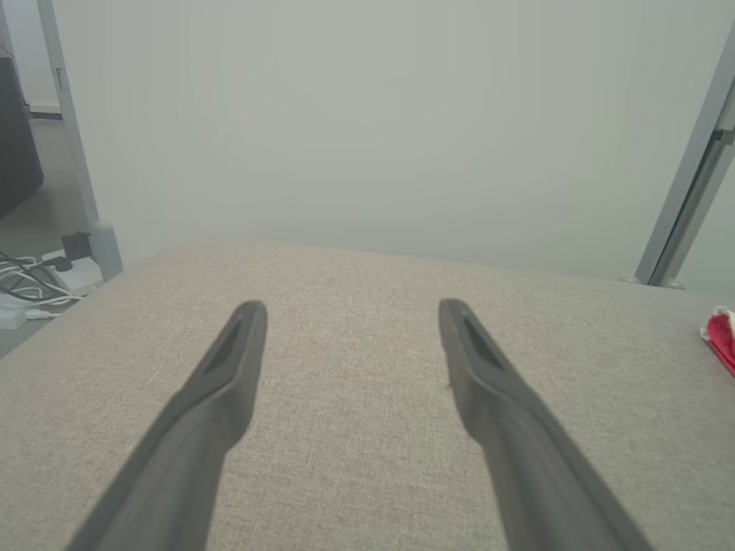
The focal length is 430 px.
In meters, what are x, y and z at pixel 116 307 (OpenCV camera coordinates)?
(-0.207, 0.027, 0.354)

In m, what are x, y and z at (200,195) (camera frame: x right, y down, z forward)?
(-0.284, -0.136, 0.725)

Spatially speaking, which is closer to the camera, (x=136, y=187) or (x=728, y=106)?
(x=728, y=106)

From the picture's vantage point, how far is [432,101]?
60.7cm

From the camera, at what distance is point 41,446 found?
23.3 centimetres

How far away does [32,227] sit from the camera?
132.2cm

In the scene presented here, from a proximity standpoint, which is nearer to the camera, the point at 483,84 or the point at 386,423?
the point at 386,423

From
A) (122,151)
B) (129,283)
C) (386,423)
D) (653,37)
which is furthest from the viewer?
(122,151)

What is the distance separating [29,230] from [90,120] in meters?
0.897

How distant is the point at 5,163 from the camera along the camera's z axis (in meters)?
1.394

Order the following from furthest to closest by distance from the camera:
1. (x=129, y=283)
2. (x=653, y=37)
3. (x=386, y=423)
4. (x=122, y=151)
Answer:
(x=122, y=151) > (x=653, y=37) > (x=129, y=283) > (x=386, y=423)

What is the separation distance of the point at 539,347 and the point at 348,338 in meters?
0.140

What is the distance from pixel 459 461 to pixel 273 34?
1.888 feet

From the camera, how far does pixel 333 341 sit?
318 millimetres

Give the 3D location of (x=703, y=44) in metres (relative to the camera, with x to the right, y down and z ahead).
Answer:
(0.429, -0.295, 0.533)

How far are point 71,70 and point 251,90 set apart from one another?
283 millimetres

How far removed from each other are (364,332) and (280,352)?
6.4 centimetres

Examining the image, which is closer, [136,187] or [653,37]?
[653,37]

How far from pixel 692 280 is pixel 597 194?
235 mm

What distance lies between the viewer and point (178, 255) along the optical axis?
17.43 inches

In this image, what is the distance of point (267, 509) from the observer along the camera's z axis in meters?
0.210

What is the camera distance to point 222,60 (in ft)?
1.965

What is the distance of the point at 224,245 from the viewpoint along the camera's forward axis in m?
0.466
